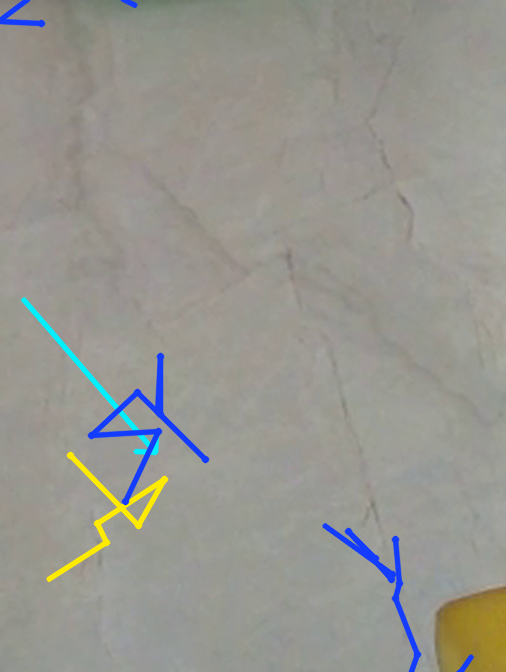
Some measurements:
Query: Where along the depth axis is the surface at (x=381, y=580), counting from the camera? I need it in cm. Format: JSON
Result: {"estimate_cm": 27.4}
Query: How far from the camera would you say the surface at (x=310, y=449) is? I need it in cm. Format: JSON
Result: {"estimate_cm": 29.6}
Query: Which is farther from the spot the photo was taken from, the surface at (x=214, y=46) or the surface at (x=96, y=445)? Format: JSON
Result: {"estimate": "surface at (x=214, y=46)"}
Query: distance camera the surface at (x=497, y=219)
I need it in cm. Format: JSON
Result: {"estimate_cm": 35.7}
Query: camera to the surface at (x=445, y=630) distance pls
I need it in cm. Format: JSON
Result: {"estimate_cm": 9.5}
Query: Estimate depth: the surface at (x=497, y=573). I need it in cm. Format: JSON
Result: {"estimate_cm": 27.8}
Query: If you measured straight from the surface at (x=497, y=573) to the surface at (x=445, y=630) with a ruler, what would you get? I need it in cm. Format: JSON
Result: {"estimate_cm": 19.3}
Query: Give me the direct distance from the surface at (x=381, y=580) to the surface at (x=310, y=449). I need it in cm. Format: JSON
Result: {"estimate_cm": 4.3}
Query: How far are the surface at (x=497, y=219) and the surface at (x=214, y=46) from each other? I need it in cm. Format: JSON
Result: {"estimate_cm": 14.6}
